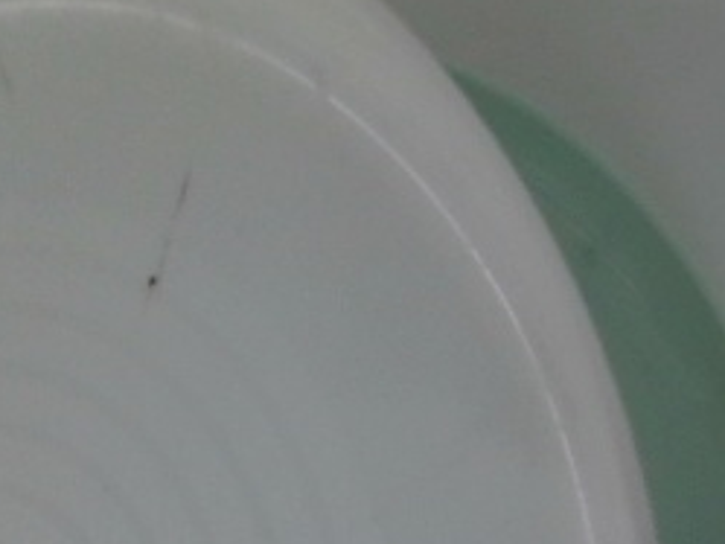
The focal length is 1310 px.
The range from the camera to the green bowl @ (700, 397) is 19 centimeters.
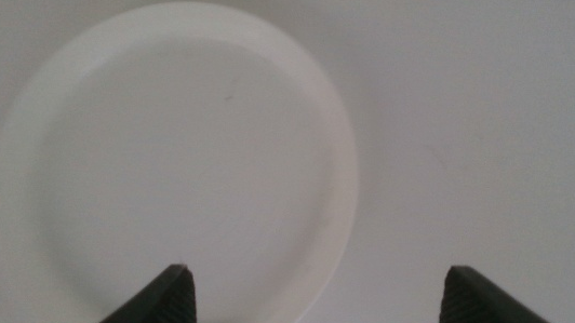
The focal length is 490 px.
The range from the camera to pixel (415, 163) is 26 centimeters.
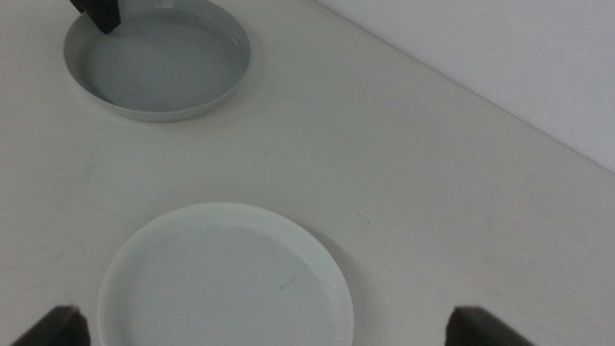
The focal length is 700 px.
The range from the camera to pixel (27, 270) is 53 centimeters.
